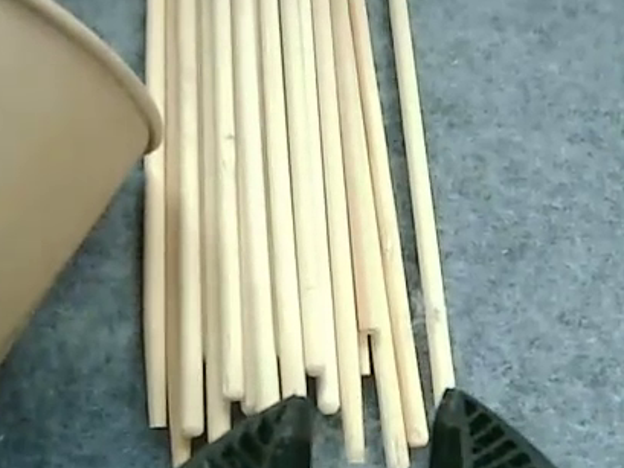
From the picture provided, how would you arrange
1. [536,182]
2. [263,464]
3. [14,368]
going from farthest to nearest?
[536,182]
[14,368]
[263,464]

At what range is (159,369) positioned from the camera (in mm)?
173

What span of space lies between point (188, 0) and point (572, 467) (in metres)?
0.174

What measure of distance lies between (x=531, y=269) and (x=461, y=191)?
0.031 m

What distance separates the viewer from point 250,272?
180 mm

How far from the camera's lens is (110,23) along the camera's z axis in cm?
21.7

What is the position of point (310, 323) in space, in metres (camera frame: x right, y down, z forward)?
(0.000, 0.023, 0.177)

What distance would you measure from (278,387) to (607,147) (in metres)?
0.131

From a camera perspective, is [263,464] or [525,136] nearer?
[263,464]

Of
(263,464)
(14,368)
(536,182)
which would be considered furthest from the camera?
(536,182)

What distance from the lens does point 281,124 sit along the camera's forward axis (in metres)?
0.200

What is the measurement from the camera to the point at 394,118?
0.212m

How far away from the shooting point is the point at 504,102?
0.219 m

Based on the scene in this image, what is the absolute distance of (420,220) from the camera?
194mm

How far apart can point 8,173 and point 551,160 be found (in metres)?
0.153

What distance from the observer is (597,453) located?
0.587ft

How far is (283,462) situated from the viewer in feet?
0.365

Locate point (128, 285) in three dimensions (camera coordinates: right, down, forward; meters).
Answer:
(-0.048, 0.014, 0.184)

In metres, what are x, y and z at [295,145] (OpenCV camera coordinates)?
(-0.005, -0.025, 0.198)

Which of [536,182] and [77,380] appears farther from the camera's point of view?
[536,182]

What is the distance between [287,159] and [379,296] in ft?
0.158

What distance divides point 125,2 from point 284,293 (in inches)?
4.21

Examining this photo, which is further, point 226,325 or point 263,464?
point 226,325
